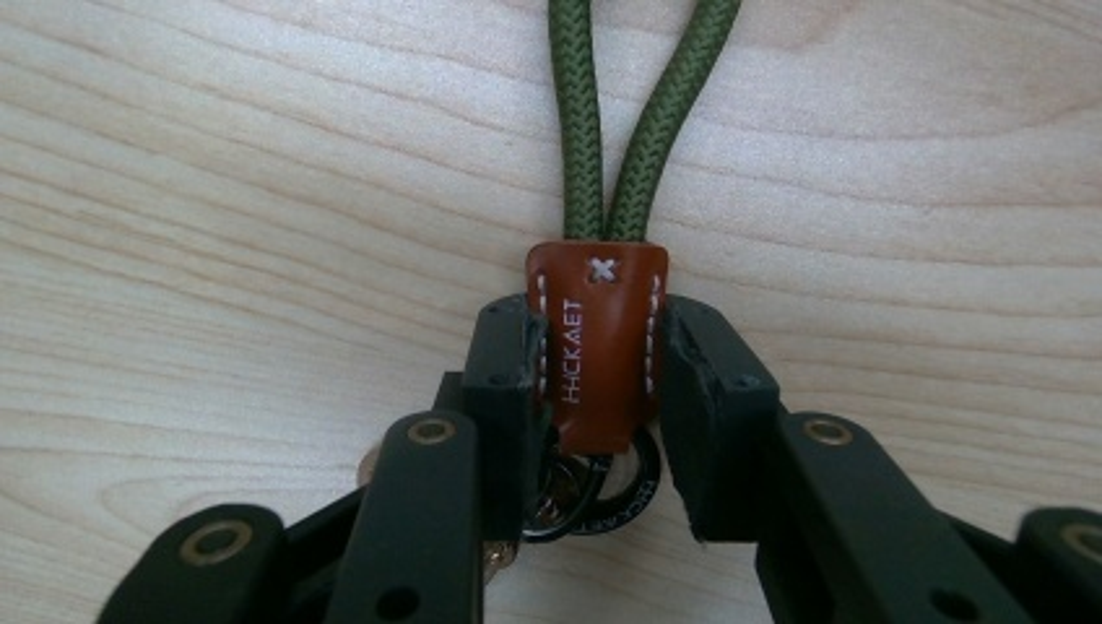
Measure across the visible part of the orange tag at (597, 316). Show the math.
Actual size ~ 3.2 cm
Edges: (597, 243), (597, 453)
Apparent size = 453 - 243 = 210 px
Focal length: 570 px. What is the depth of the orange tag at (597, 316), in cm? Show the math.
Depth = focal length * actual size / apparent size = 570 * 3.2 / 210 = 8.7 cm
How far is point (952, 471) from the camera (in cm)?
11.4
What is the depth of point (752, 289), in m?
0.109
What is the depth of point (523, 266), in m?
0.109
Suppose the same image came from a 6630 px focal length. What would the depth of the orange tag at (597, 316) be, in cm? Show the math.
Depth = focal length * actual size / apparent size = 6630 * 3.2 / 210 = 101.0 cm
